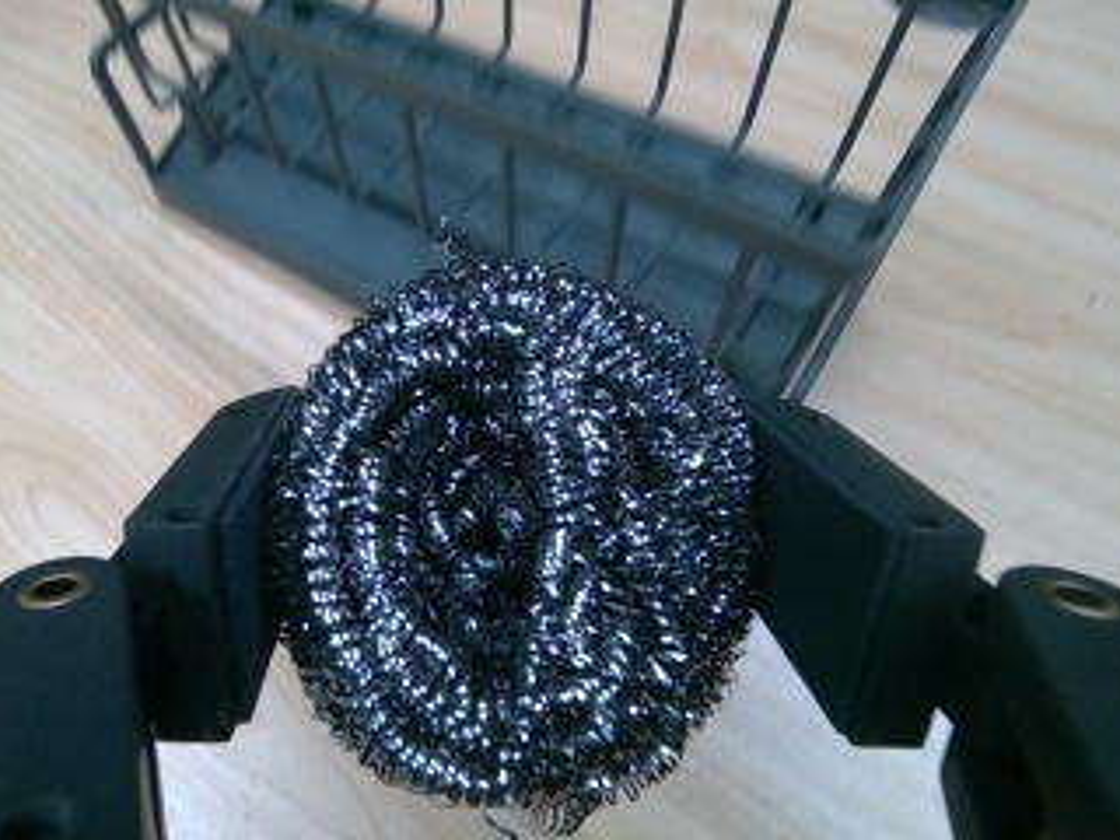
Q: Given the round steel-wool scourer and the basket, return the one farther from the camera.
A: It would be the basket.
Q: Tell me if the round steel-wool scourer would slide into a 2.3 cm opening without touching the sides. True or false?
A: False.
